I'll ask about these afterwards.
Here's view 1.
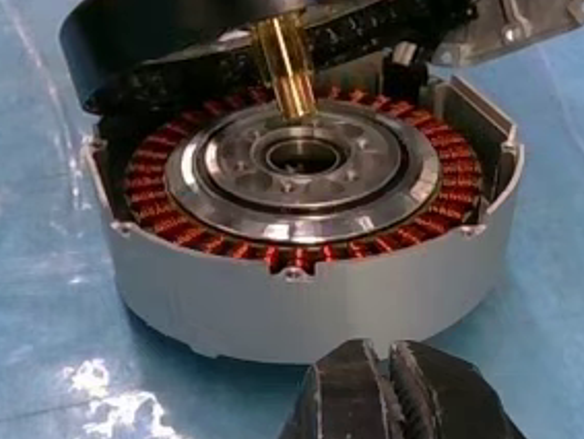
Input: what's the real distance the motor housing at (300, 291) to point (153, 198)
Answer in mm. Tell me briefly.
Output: Just about 39 mm.
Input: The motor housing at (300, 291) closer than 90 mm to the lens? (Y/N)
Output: N
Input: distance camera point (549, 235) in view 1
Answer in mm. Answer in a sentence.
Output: I'd estimate 212 mm.
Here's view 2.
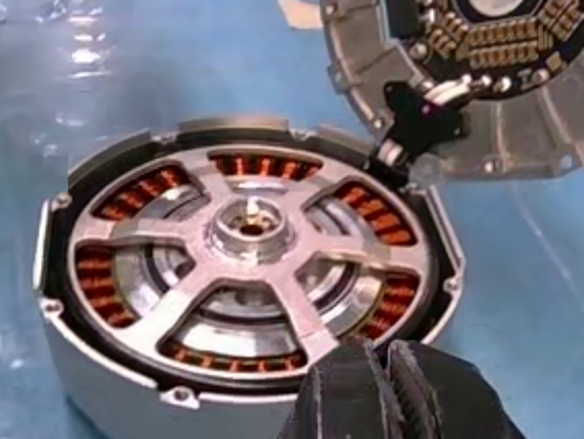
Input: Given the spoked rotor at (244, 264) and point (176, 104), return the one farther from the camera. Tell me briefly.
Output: Point (176, 104).
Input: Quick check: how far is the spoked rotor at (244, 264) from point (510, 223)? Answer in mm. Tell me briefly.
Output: Estimated: 107 mm.
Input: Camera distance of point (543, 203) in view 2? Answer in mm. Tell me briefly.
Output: Estimated at 256 mm.
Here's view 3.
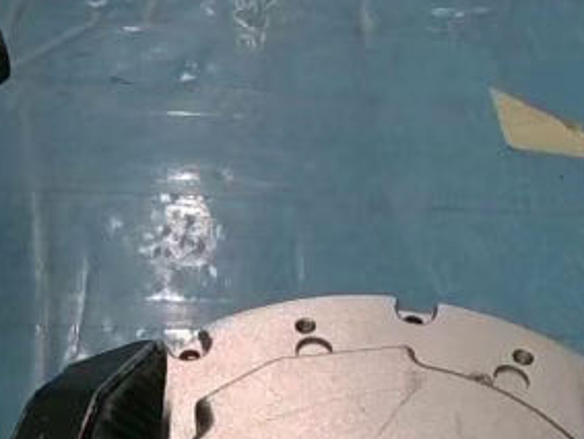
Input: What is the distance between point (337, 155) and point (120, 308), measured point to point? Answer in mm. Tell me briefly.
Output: approx 73 mm
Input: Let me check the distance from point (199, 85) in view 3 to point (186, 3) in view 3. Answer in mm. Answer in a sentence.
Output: My estimate is 45 mm.
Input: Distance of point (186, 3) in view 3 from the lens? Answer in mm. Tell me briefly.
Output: About 260 mm from the camera.
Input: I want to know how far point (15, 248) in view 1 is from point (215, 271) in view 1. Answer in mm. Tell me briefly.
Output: Straight line: 80 mm.
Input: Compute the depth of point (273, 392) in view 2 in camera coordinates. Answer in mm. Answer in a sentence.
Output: I'd estimate 151 mm.
